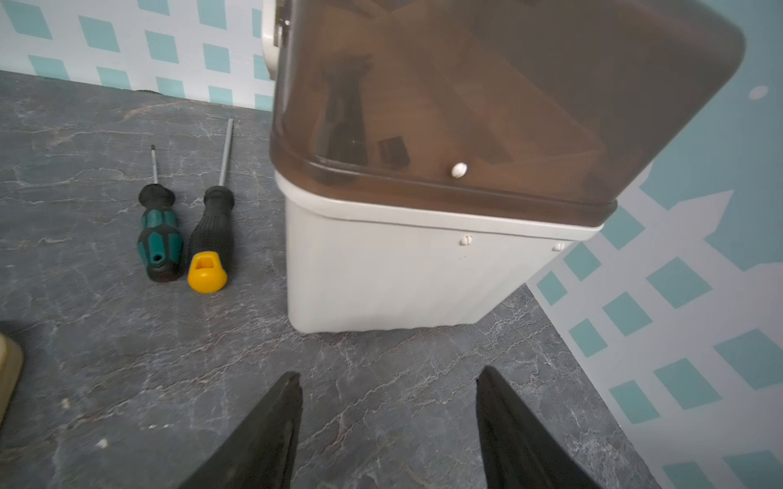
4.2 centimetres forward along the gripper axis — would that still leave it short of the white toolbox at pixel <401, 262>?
yes
